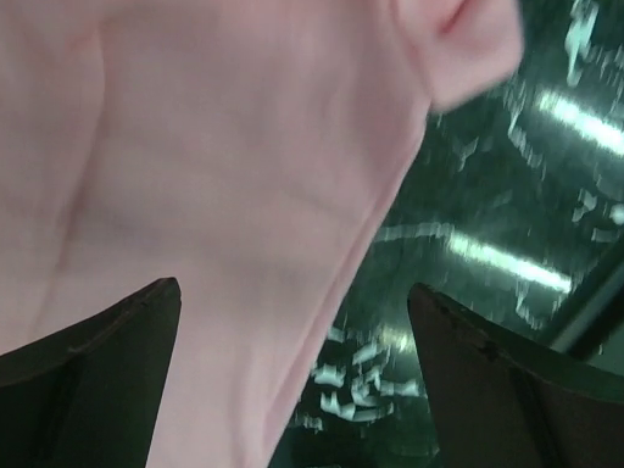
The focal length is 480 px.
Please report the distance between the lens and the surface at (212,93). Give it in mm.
138 millimetres
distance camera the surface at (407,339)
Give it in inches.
8.3 inches
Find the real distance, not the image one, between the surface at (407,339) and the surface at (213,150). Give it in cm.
12.1 centimetres
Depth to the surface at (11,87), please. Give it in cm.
12.6 centimetres
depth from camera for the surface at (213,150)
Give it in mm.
147 millimetres
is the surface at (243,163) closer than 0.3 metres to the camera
yes
